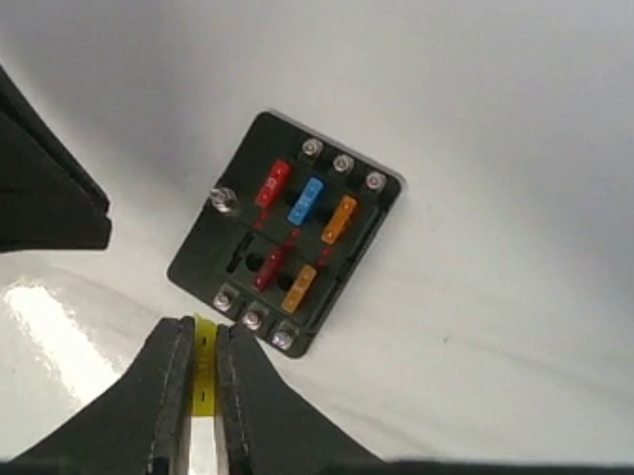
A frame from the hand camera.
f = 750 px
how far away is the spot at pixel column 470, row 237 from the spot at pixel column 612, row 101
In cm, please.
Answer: About 7.4 centimetres
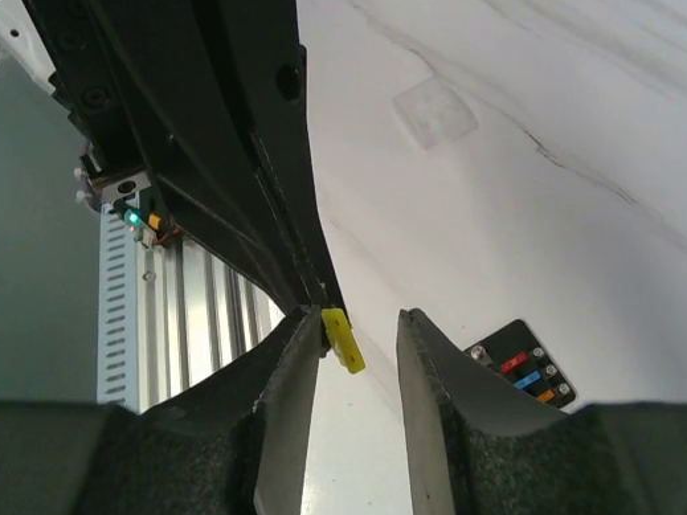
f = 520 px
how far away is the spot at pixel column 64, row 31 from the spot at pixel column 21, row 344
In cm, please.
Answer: About 46.5 centimetres
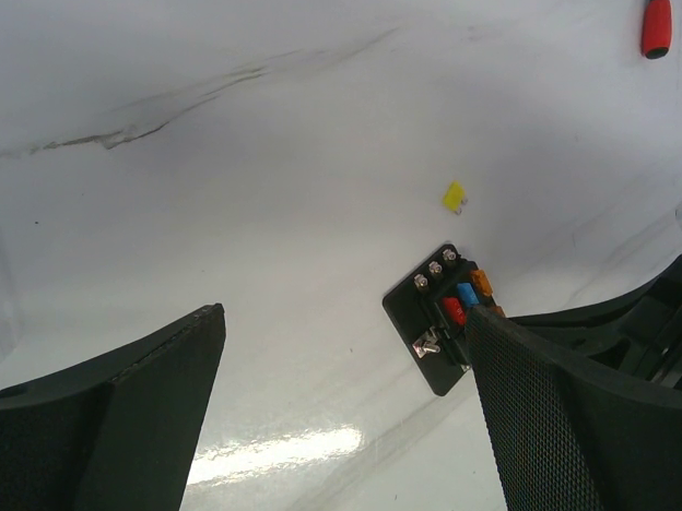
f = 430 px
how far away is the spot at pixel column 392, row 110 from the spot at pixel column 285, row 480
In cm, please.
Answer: About 24.1 centimetres
